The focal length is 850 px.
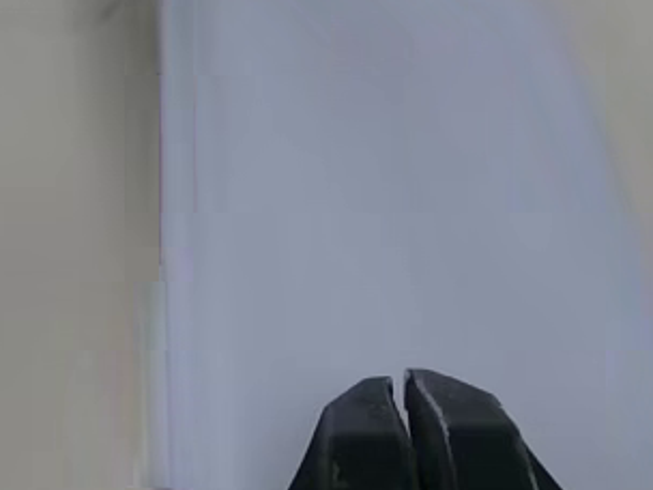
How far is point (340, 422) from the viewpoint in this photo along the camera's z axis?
0.076 m

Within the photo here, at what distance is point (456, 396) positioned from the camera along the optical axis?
3.20 inches

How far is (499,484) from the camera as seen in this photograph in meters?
0.068

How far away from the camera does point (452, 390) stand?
0.083 m
